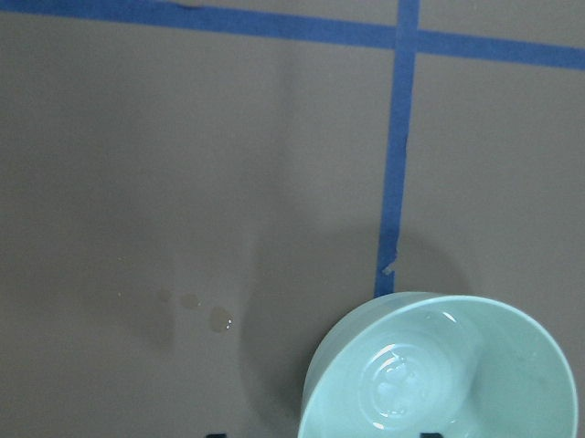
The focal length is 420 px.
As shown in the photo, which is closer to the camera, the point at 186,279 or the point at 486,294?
the point at 186,279

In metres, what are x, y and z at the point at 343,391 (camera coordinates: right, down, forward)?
(0.024, 0.082, 0.203)

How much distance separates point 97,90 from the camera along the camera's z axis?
17.5 cm

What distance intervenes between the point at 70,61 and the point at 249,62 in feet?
0.237

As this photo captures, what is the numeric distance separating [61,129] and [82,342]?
0.307 ft

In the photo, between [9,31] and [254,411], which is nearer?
[9,31]

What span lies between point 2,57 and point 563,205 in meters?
0.263

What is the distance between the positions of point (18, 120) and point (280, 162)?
0.357ft

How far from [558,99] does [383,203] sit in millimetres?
100

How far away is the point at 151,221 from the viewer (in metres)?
0.186

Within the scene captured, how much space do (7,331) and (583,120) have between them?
0.285 m

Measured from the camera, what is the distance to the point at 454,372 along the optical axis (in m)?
0.211

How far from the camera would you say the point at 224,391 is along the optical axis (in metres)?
0.201

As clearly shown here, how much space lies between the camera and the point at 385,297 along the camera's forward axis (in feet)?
0.651

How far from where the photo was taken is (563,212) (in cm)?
21.3

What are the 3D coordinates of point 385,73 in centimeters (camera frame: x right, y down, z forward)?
(4.2, -6.6, 19.1)

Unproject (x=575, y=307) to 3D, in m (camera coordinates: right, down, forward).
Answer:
(0.149, 0.045, 0.222)

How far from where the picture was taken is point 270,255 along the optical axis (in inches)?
7.69

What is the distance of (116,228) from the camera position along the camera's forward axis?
0.184 m

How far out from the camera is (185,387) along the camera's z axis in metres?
0.199

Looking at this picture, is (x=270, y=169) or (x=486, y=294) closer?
(x=270, y=169)
